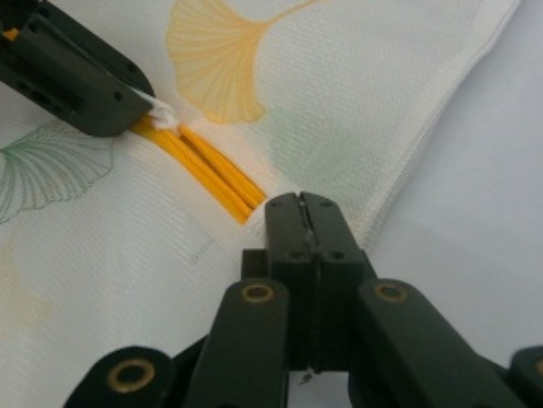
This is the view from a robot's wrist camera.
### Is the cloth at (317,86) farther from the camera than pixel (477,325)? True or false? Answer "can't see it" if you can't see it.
True.

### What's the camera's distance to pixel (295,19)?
Roughly 14.3 centimetres.

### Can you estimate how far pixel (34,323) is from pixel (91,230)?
Roughly 3.4 centimetres.

